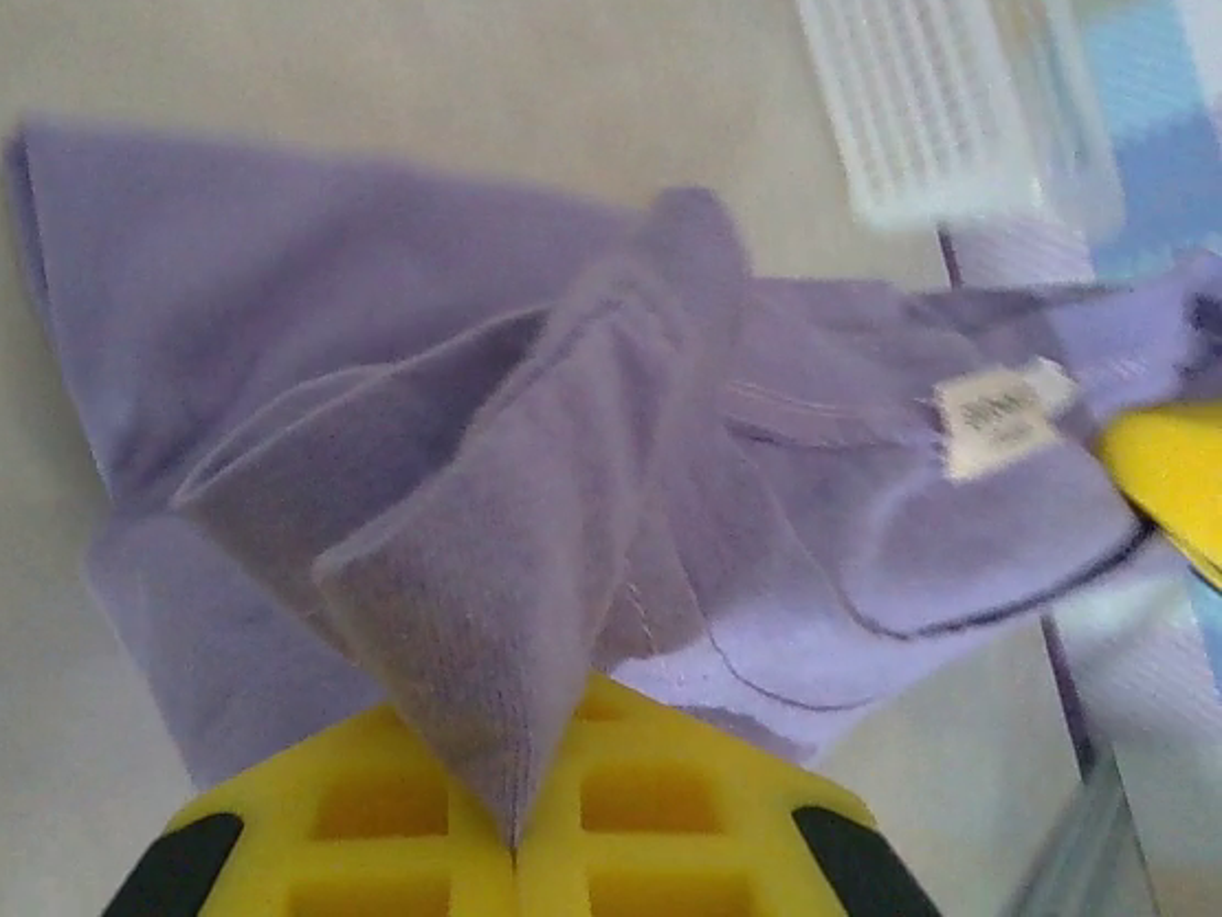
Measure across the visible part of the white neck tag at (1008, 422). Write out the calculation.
Physical span ≈ 1.8 cm
Opposite edges: (993, 368), (1020, 461)
Span in pixels = √((1020 − 993)² + (461 − 368)²) = 97 px
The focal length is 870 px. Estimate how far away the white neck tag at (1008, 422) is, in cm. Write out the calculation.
Distance = focal length × physical span / span in pixels = 870 × 1.8 / 97 = 16.1 cm
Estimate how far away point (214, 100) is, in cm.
23.1
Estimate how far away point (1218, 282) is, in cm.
18.7
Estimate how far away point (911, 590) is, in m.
0.151
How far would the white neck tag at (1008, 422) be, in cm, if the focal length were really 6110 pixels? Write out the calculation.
Distance = focal length × physical span / span in pixels = 6110 × 1.8 / 97 = 113.4 cm
